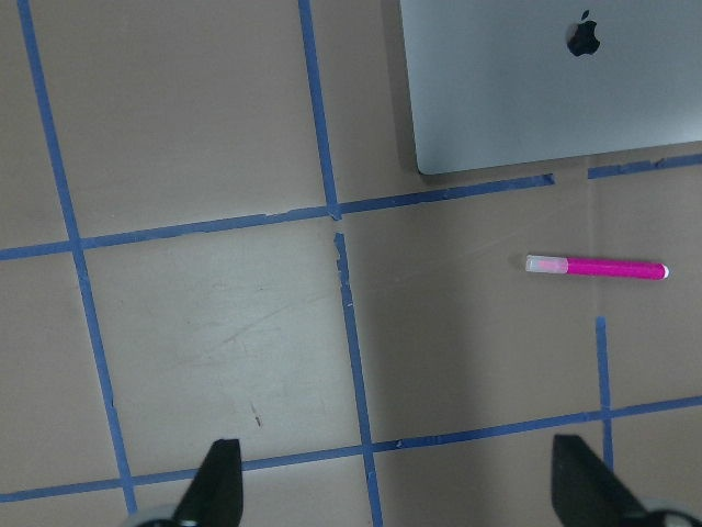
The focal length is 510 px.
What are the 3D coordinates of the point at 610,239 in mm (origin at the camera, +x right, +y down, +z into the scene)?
(243, -24, 482)

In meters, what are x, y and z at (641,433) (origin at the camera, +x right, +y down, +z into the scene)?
(0.291, 0.170, 0.514)

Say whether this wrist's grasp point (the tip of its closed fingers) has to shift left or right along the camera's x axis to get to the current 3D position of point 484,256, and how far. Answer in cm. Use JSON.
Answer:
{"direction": "right", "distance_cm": 11.1}

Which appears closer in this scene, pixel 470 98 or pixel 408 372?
pixel 470 98

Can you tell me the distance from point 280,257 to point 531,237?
9.34 inches

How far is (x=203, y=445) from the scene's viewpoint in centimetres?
50.2

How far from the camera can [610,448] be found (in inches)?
20.30

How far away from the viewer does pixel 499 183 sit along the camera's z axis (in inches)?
18.56

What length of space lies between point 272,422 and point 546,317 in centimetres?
28.6

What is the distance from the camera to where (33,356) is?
0.483 metres

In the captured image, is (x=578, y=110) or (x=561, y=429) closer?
(x=578, y=110)

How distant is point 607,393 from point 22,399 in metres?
0.573

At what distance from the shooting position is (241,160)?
461mm

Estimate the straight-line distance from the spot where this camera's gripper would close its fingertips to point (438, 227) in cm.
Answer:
33.6

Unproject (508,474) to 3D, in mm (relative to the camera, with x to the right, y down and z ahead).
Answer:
(157, 213, 517)

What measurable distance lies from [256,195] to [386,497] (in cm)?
32.8

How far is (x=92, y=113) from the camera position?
0.451m

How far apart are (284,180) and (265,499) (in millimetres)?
318

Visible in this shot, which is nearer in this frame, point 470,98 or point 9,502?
point 470,98

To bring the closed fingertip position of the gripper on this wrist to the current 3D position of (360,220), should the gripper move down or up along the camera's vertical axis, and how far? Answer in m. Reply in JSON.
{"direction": "up", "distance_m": 0.100}

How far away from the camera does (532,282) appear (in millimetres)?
487

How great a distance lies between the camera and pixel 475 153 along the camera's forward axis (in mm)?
458

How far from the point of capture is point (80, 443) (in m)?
0.499

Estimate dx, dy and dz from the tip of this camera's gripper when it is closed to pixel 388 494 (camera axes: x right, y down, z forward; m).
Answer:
(0.023, 0.175, 0.356)

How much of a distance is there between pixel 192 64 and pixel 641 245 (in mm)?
446
